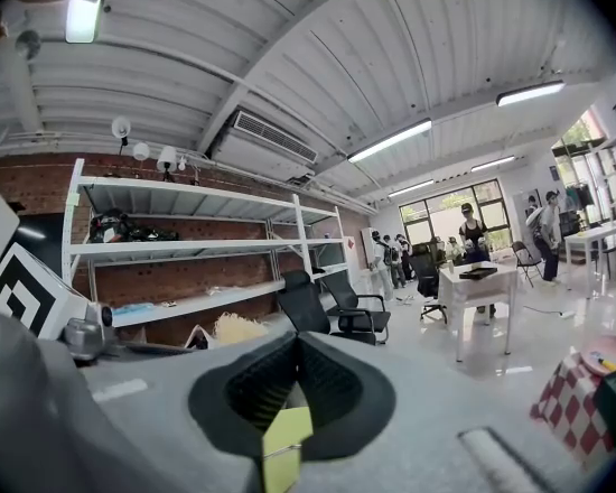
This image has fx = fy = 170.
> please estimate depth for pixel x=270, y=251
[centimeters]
Its depth is about 225.7 centimeters.
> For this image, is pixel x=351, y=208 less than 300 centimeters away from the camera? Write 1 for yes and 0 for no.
0
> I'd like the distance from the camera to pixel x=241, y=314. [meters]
About 1.822 meters from the camera.
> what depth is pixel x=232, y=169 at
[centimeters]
Roughly 192.0 centimeters.
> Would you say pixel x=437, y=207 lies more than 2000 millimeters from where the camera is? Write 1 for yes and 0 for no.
1
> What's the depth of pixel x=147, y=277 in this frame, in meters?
Looks like 1.158 meters.
